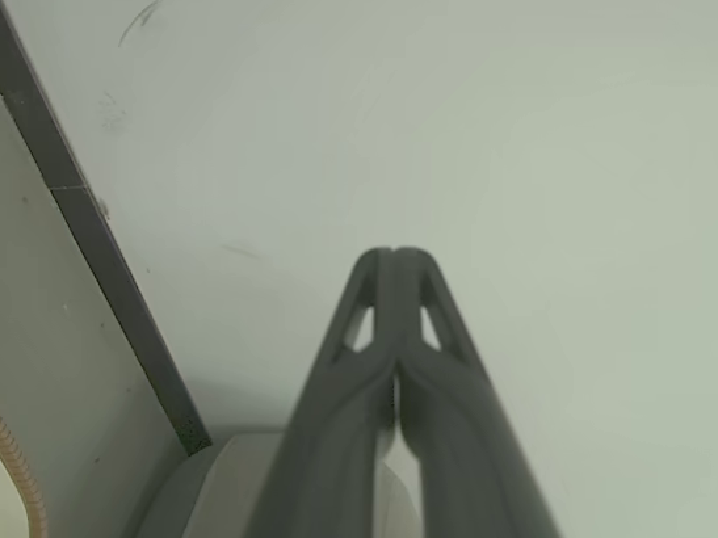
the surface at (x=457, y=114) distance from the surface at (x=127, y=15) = 31 cm.
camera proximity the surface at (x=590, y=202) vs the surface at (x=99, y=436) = The surface at (x=590, y=202).
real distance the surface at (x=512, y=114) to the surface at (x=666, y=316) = 24 cm.
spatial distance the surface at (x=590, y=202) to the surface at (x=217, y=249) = 41 cm.
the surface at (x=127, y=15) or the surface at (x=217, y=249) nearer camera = The surface at (x=127, y=15).
